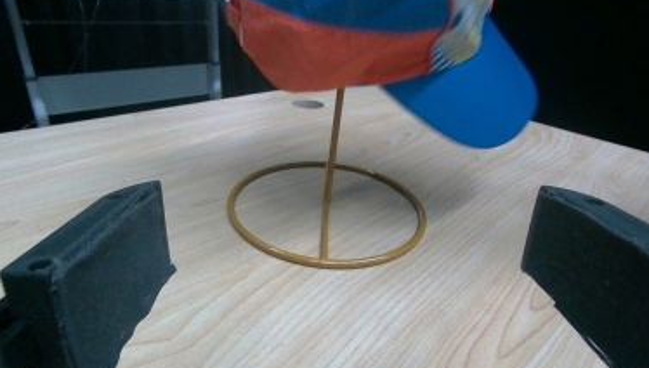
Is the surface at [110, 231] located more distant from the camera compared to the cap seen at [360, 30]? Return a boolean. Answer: False
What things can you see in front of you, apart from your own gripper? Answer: A cap, a wire stand with a ring base, a wooden table and a metal frame behind it.
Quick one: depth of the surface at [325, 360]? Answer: Somewhere near 7.1in.
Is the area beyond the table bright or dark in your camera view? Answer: The area beyond the table is mostly dark.
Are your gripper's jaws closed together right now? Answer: No, they're apart.
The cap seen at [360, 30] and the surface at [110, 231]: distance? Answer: They're about 6.8in apart.
